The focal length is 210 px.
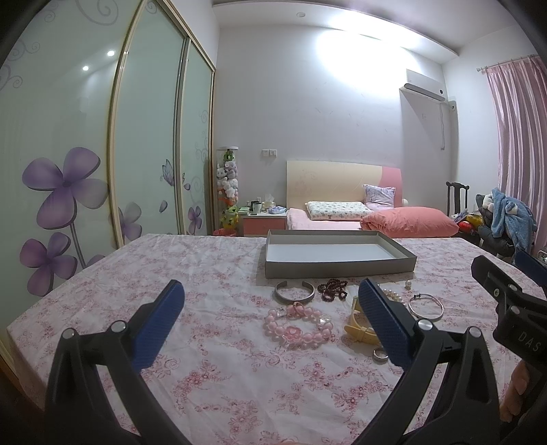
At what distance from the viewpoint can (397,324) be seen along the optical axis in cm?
6.8

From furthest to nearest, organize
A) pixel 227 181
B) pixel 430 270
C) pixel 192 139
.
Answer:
pixel 227 181, pixel 192 139, pixel 430 270

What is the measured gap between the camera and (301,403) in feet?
0.470

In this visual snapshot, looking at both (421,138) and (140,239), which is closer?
(140,239)

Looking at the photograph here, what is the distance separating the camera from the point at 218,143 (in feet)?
7.725

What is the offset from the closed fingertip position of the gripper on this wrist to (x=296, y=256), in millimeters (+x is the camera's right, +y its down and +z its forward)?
(54, 43, 361)

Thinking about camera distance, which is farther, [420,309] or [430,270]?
[430,270]

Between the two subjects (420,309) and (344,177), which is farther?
(344,177)

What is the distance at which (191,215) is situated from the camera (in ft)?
6.145

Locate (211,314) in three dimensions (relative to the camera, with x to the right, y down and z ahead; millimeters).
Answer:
(-90, 133, 280)

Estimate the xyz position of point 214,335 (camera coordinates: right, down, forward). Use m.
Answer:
(-0.075, 0.144, 0.235)

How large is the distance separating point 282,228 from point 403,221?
4.074ft

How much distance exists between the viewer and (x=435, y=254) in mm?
462

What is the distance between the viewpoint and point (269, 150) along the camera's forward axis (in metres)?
2.369

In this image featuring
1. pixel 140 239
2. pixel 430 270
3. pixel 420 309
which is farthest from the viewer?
pixel 140 239

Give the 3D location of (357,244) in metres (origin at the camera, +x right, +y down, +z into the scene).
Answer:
(0.240, 0.059, 0.567)

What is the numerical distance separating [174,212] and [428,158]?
3.266 metres

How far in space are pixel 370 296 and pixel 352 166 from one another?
251.1cm

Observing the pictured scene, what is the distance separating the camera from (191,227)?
1871 millimetres

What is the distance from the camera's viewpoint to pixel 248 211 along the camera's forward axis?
2.274 meters

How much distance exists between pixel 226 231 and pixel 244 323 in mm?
2056

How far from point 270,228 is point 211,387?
205.6 cm

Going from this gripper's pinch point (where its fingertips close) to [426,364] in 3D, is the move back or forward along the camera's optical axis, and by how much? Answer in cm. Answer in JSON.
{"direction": "back", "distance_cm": 8.8}

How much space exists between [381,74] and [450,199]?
6.359 feet

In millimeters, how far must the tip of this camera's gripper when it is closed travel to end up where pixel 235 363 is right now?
143

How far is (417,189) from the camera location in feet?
7.958

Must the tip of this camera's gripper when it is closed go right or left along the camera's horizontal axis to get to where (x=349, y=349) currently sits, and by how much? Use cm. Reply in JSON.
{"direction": "right", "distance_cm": 9.3}
